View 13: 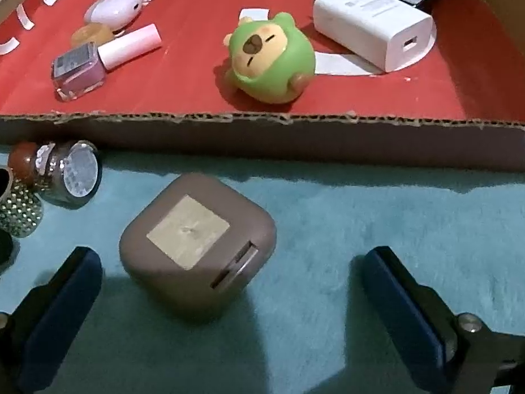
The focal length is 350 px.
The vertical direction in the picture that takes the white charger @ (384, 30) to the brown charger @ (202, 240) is down.
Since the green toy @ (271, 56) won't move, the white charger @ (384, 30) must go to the left in the image to meet it.
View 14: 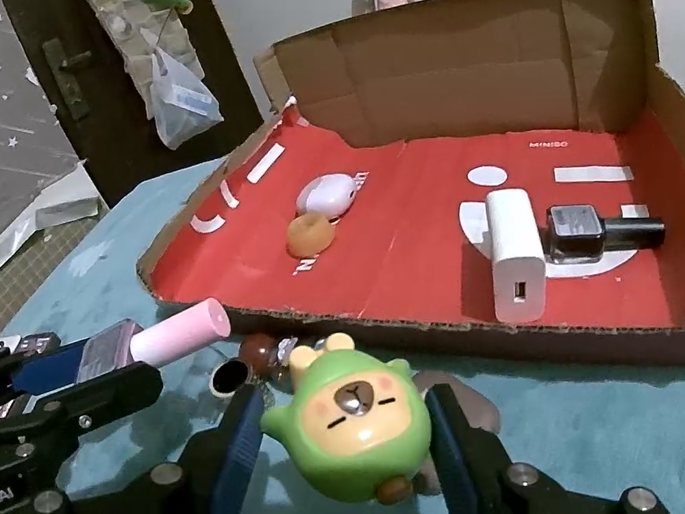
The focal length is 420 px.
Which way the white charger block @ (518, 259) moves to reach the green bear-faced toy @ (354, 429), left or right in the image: left.
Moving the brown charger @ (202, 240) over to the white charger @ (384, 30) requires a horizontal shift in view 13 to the right.
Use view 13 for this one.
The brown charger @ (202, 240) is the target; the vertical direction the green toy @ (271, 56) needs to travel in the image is down.
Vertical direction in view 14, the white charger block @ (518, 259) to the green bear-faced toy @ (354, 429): down.
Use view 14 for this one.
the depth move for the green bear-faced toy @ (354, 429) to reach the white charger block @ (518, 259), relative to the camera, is farther
